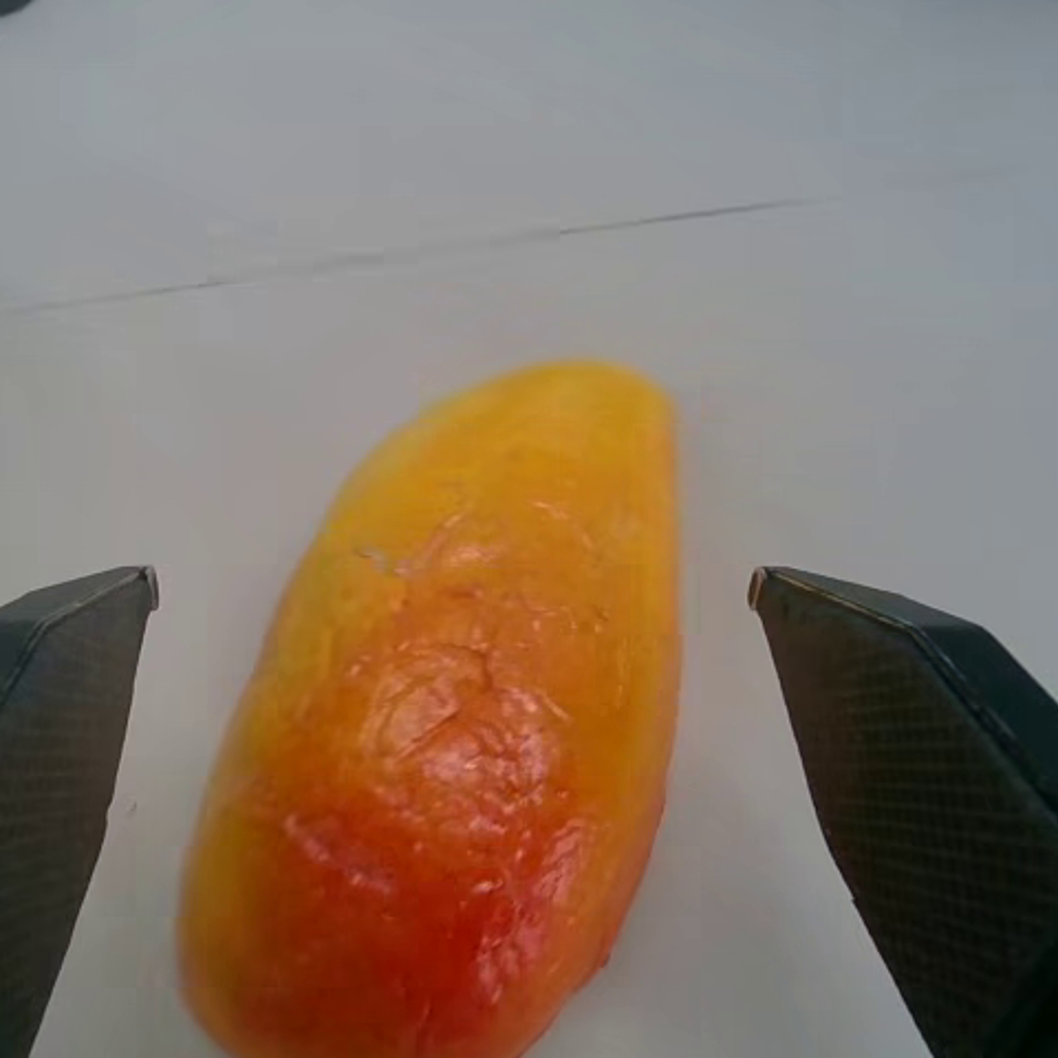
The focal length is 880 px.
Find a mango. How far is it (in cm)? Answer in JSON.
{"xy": [430, 814], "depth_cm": 8.9}
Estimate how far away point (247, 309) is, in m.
0.210
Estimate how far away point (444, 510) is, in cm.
11.1
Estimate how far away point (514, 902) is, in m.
0.087
